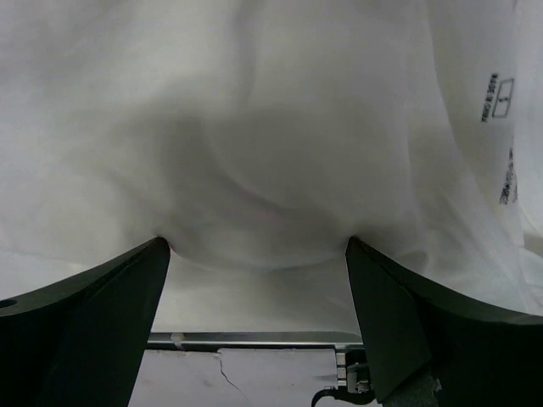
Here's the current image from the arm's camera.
Determine the distance from pixel x=468, y=315 to pixel x=410, y=69. (Unit: mm) Answer in a sentence. Answer: That's roughly 72 mm.
Determine the distance from pixel x=119, y=287 to pixel x=245, y=346. (Unit: mm) Answer in a sentence. Answer: That's roughly 170 mm.
Determine the distance from pixel x=130, y=110 to pixel x=226, y=318. (Unit: mm) Answer in a sentence. Answer: That's roughly 152 mm.
Depth reading at pixel x=119, y=287? (Unit: mm) Tell me briefly. Answer: Roughly 101 mm.
Need the farther of pixel x=410, y=69 and pixel x=226, y=318 from the camera. Answer in a sentence. Answer: It's pixel x=226, y=318.
i need the depth for pixel x=321, y=115
(Unit: mm) Tell me briefly. Answer: Around 113 mm.
